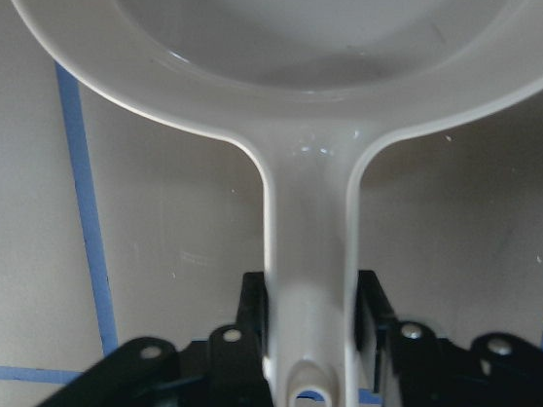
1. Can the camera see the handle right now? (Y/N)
Y.
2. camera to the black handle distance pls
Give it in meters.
Not in view.
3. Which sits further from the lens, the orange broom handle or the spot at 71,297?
Orange broom handle not visible.
